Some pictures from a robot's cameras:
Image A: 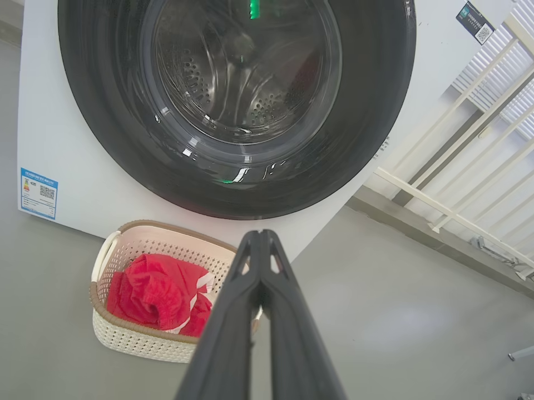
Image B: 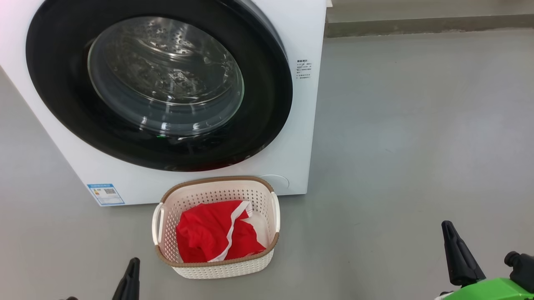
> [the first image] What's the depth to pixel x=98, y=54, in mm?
Roughly 346mm.
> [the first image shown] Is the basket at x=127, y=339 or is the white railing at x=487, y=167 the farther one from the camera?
Probably the white railing.
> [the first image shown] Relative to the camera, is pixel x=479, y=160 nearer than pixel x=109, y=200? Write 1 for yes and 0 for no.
0
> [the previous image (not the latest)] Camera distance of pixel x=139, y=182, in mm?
About 467mm.
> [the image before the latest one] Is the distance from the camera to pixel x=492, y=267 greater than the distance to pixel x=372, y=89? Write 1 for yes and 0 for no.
1
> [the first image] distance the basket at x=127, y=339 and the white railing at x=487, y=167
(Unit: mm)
Close to 1922mm.
